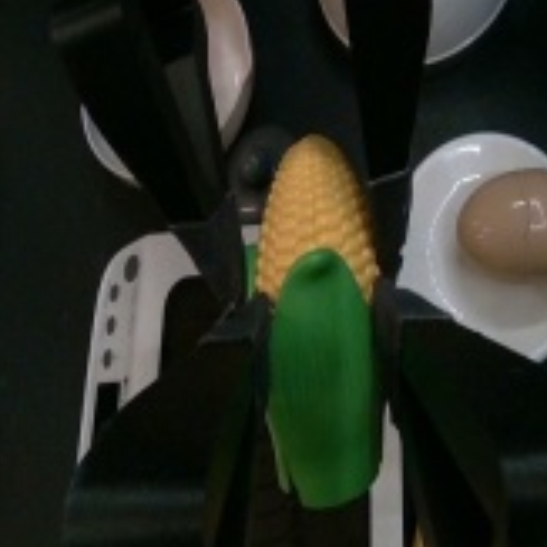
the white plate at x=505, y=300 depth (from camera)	25.0 cm
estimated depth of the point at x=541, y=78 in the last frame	27.6 cm
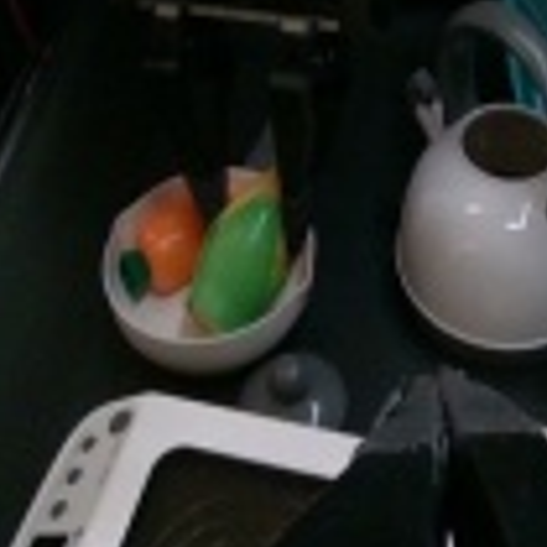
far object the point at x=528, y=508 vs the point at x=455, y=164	The point at x=455, y=164
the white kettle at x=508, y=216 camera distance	39.7 cm
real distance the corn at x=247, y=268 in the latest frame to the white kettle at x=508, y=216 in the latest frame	13.3 cm
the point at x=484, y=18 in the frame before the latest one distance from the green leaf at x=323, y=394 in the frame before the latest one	21.5 cm
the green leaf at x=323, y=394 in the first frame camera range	13.5 cm
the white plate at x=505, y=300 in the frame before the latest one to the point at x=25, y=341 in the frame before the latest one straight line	29.2 cm
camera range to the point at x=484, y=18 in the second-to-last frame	27.7 cm
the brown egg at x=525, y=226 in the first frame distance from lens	22.7 cm
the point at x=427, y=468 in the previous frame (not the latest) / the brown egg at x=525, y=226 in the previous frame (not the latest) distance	14.5 cm
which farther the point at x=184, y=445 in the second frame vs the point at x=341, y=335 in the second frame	The point at x=341, y=335 in the second frame
